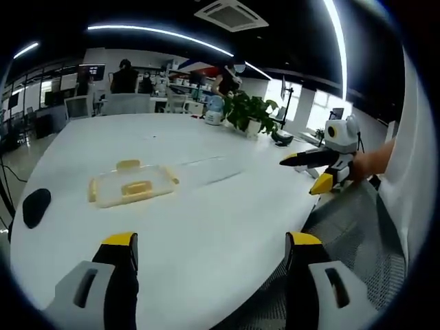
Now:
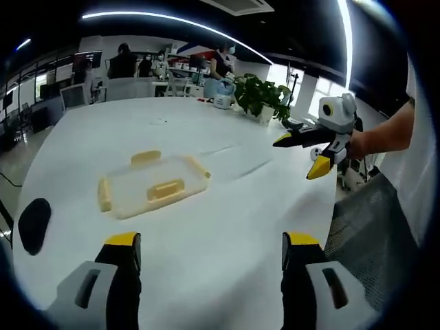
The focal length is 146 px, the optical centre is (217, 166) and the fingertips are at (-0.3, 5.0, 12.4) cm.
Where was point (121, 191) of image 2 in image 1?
[106, 189]
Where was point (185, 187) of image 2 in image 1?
[152, 188]
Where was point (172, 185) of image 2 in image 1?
[140, 185]
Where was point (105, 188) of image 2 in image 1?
[94, 185]
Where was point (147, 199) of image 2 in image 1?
[122, 194]
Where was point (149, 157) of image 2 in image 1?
[131, 164]
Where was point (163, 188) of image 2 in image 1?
[133, 187]
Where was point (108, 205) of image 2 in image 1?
[94, 197]
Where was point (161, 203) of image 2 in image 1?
[133, 198]
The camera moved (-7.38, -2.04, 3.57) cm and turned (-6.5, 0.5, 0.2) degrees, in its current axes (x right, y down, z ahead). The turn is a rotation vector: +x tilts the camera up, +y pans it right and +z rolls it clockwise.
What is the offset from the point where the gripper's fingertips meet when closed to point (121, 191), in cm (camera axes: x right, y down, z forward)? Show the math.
Same point in image 1: (106, 189)
Lens distortion: too large to triangulate
Depth by eye ≈ 20.0 cm
Right of the camera ≈ -15.8 cm
Down from the camera ≈ 4.1 cm
From the fingertips = (right, down, depth) − fingertips = (-15.8, 4.1, 20.0) − (-0.3, 5.0, 12.4) = (-15.5, -0.9, 7.6) cm
Between the fingers? no
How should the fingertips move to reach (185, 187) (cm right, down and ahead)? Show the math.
Same point in image 1: (152, 188)
Lens distortion: too large to triangulate
Depth by eye ≈ 23.8 cm
Right of the camera ≈ -5.4 cm
Down from the camera ≈ 3.5 cm
From the fingertips = (right, down, depth) − fingertips = (-5.4, 3.5, 23.8) − (-0.3, 5.0, 12.4) = (-5.1, -1.5, 11.4) cm
Between the fingers? no
